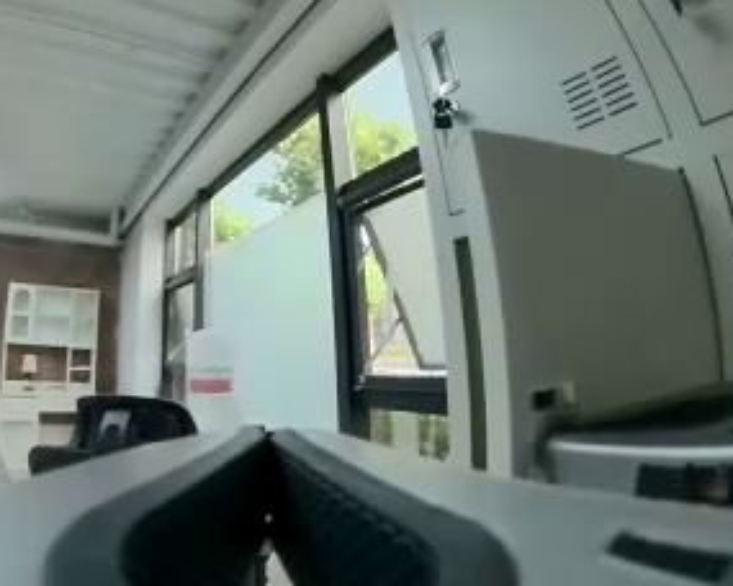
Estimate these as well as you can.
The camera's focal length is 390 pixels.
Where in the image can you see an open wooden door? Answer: Open wooden door not found
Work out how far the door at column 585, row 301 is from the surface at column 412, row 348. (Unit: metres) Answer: 1.47 m
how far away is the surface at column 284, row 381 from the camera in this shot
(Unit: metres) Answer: 2.12 m
